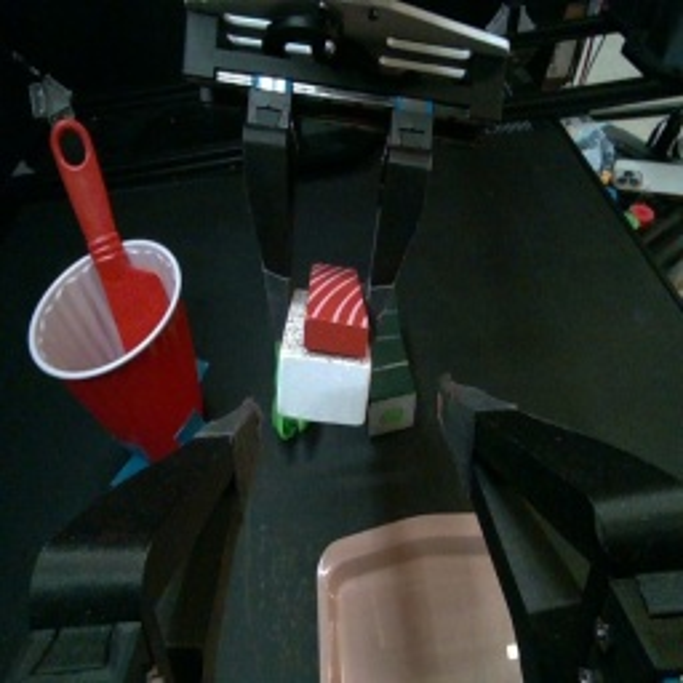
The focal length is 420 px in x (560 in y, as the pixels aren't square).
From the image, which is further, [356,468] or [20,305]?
[20,305]

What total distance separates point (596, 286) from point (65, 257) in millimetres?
609

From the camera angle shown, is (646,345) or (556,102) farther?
(556,102)

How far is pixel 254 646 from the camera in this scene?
0.277m

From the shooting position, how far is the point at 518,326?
0.401 metres

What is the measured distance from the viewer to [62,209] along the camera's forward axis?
1.852 ft

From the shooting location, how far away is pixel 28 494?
351 mm

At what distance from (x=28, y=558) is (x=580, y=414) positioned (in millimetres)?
453

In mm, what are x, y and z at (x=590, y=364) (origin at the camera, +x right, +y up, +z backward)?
(223, -13, -373)

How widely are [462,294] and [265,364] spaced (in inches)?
8.10

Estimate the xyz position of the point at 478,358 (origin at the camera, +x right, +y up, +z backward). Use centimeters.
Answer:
(12.6, -1.0, -38.6)

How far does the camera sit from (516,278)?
0.435m

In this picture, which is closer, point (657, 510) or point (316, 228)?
point (657, 510)

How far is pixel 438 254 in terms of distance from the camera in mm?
461

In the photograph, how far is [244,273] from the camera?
469 millimetres

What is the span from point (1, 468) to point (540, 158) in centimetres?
64.2

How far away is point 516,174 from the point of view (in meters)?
0.526

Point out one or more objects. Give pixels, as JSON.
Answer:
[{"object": "sushi", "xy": [334, 340]}]
